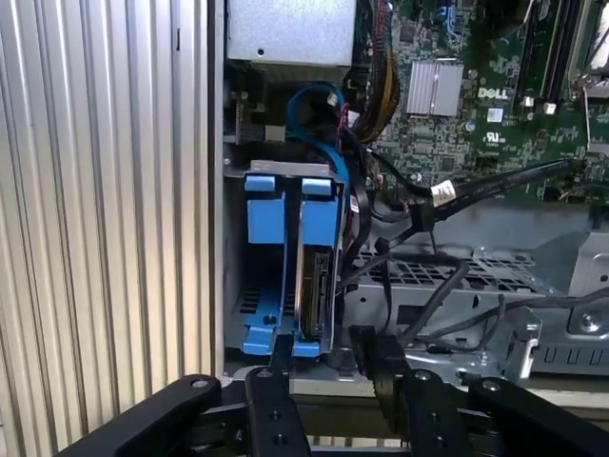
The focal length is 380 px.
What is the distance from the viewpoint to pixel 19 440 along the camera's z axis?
44.6 cm

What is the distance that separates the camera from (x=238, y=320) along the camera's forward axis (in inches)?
10.67

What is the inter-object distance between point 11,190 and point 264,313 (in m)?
0.292

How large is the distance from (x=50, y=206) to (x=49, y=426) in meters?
0.270

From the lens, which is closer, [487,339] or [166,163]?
[487,339]

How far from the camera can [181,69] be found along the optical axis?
13.43 inches

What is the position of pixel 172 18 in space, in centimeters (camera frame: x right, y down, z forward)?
(-11.8, -19.1, 33.2)

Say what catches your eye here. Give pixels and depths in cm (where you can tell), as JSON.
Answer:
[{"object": "disk", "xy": [318, 285], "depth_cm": 23.4}, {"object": "labelled connector", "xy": [429, 201]}]

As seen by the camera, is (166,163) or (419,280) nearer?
(419,280)

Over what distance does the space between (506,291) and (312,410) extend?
6.89 inches

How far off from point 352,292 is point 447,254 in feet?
0.440

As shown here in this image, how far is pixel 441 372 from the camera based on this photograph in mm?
268

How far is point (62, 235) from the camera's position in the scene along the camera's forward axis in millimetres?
380

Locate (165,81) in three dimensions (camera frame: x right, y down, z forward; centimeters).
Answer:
(-12.9, -13.9, 34.3)

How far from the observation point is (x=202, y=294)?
1.301 ft

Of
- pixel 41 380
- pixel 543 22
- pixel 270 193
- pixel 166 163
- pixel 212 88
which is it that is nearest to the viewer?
pixel 212 88

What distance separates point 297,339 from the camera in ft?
0.797

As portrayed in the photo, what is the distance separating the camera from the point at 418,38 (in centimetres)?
31.3
